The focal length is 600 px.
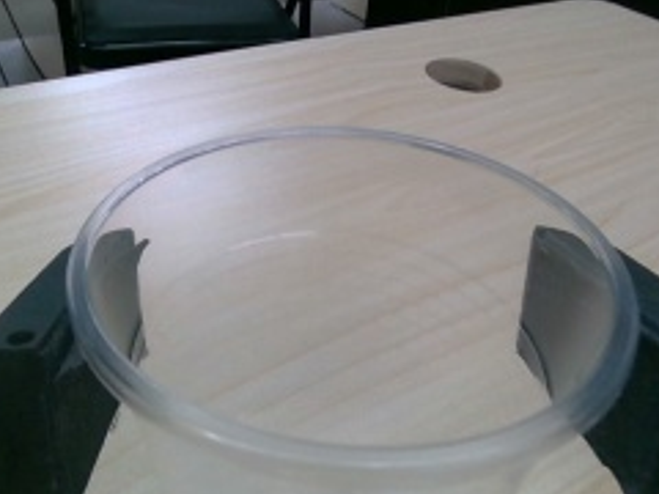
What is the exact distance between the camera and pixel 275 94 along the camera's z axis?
33.5 centimetres

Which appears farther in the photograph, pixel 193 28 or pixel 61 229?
pixel 193 28

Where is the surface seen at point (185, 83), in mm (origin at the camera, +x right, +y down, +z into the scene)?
(-82, -93, 331)

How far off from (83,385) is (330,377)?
12.5 cm

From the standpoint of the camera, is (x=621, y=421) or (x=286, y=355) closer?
(x=621, y=421)

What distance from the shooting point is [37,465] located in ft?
0.223

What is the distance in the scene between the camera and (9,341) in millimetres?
65

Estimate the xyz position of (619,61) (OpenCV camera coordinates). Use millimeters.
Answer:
(205, -133, 439)

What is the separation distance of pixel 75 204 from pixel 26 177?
3.2 centimetres

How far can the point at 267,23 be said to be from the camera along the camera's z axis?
99.4cm

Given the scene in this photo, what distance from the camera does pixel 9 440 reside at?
67 millimetres

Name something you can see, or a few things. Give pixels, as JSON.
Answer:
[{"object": "single clear cup", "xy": [352, 355]}]

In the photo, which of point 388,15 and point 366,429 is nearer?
point 366,429

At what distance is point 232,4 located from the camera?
1.027 metres

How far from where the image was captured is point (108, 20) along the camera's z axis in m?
0.913

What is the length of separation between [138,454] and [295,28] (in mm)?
975

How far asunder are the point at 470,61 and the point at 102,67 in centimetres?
68.8

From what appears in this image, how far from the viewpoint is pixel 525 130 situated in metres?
0.341
